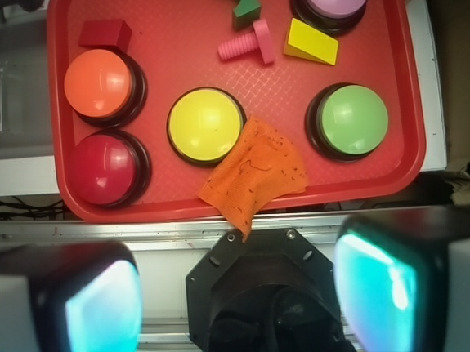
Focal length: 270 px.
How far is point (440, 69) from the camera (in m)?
0.320
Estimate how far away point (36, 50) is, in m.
0.313
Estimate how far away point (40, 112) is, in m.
0.312
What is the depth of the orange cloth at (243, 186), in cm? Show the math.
Real size ≈ 10.4 cm
Edges: (219, 211), (290, 141)
Size in the image = √((290 − 219)² + (211 − 141)²) = 100 px
Distance = focal length × real size ÷ size in the image = 270 × 10.4 ÷ 100 = 28.1 cm
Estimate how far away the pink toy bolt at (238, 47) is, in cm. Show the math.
Real size ≈ 5.7 cm
Edges: (218, 52), (270, 40)
Size in the image = √((270 − 218)² + (52 − 40)²) = 53 px
Distance = focal length × real size ÷ size in the image = 270 × 5.7 ÷ 53 = 29.0 cm
